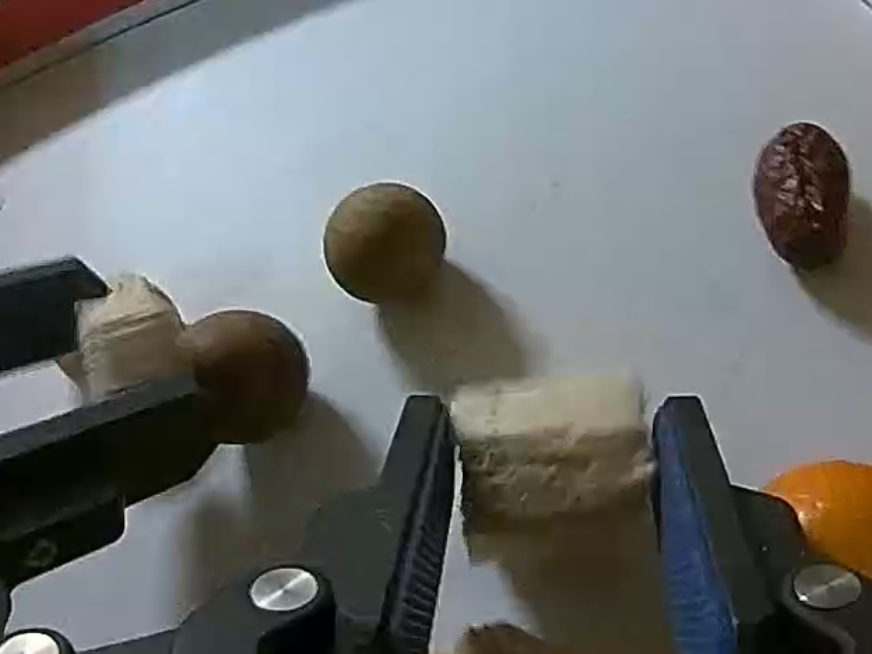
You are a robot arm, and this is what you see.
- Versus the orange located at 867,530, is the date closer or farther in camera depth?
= farther
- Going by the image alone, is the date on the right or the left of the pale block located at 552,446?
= right
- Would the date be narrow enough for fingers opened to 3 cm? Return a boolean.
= True
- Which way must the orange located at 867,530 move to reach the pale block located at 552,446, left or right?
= left
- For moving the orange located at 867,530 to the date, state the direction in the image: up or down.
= up
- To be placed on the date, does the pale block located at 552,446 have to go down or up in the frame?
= up
